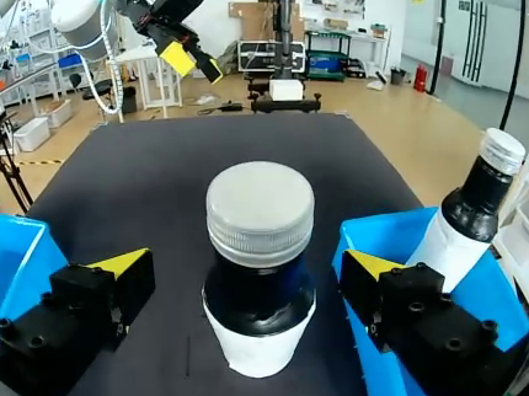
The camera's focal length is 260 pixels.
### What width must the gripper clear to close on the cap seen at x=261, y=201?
36 mm

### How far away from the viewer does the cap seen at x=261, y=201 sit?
89 mm

